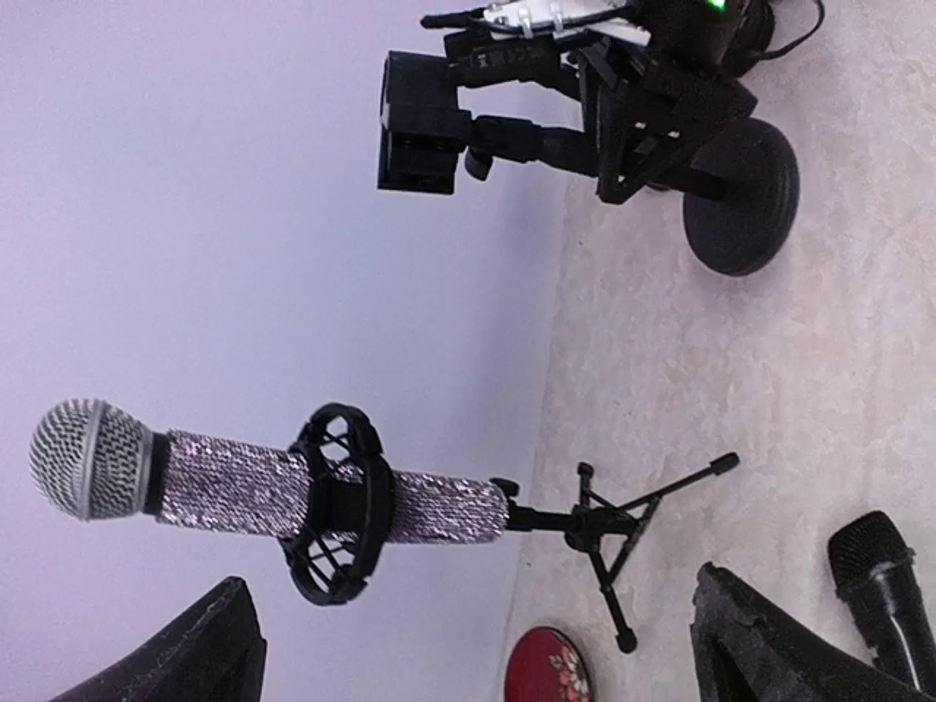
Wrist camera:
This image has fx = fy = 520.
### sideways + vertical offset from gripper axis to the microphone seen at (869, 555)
203 mm right; 92 mm down

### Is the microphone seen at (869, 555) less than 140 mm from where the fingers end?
no

